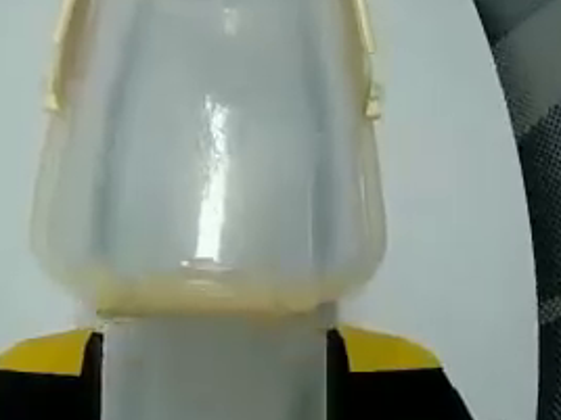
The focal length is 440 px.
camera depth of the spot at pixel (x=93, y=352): 10 centimetres.
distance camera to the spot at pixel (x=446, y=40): 25 centimetres.
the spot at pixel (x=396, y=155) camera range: 22 centimetres.
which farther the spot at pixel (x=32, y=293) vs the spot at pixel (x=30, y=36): The spot at pixel (x=30, y=36).
